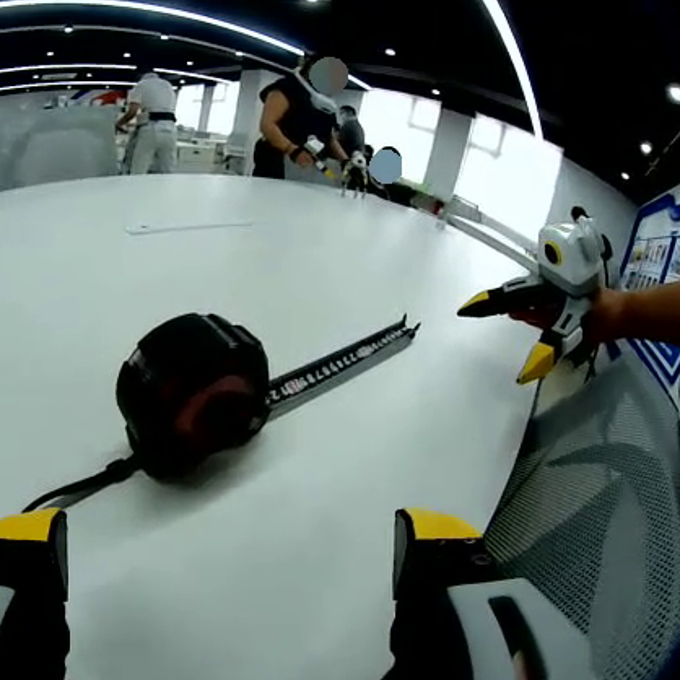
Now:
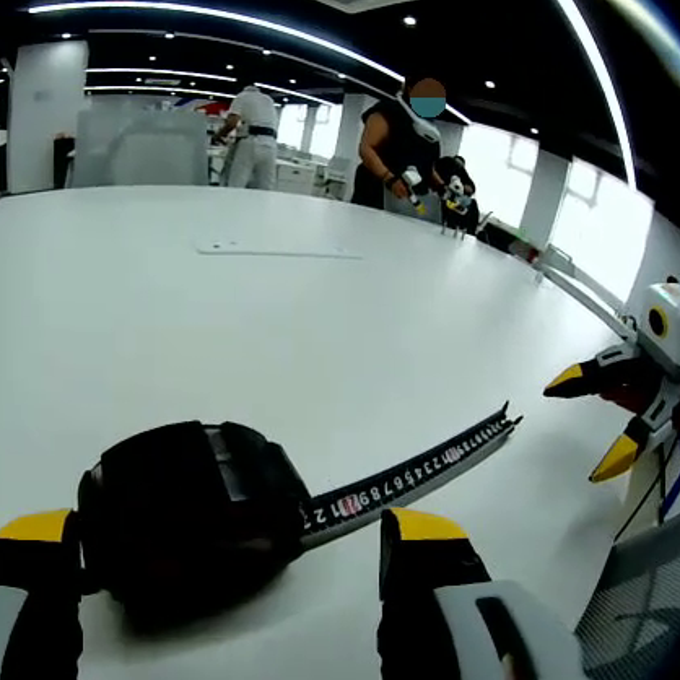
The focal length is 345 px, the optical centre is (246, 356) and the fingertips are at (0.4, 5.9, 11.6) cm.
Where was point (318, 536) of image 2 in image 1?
[275, 410]
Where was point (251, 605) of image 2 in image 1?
[239, 465]
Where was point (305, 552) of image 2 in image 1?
[268, 423]
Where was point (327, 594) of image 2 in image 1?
[292, 457]
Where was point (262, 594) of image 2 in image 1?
[242, 452]
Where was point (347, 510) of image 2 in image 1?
[292, 389]
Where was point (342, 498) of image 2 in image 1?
[287, 382]
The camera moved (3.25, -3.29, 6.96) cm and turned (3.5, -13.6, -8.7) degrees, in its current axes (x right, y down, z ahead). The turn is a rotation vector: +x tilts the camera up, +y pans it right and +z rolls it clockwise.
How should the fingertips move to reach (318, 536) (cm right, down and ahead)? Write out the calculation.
In image 1: (275, 410)
Lens distortion: too large to triangulate
Depth ≈ 16.2 cm
Right of the camera ≈ 3.8 cm
Down from the camera ≈ 9.5 cm
Offset = (right, down, depth) - fingertips = (3.8, 9.5, 16.2) - (0.4, 5.9, 11.6) = (3.4, 3.6, 4.6) cm
Would the fingertips close on that exact spot? no
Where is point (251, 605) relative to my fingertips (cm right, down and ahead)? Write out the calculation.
In image 1: (239, 465)
Lens distortion: too large to triangulate
Depth ≈ 13.0 cm
Right of the camera ≈ 0.2 cm
Down from the camera ≈ 11.7 cm
Offset = (right, down, depth) - fingertips = (0.2, 11.7, 13.0) - (0.4, 5.9, 11.6) = (-0.2, 5.8, 1.4) cm
Would the fingertips close on that exact spot? no
